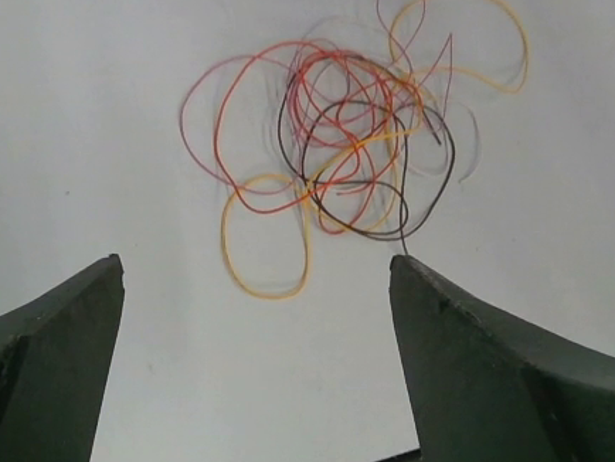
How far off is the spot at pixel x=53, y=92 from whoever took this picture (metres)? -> approximately 0.349 m
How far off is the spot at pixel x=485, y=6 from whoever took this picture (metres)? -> approximately 0.511 m
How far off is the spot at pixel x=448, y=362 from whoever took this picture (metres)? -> approximately 0.107 m
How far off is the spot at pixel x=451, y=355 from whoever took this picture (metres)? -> approximately 0.105 m
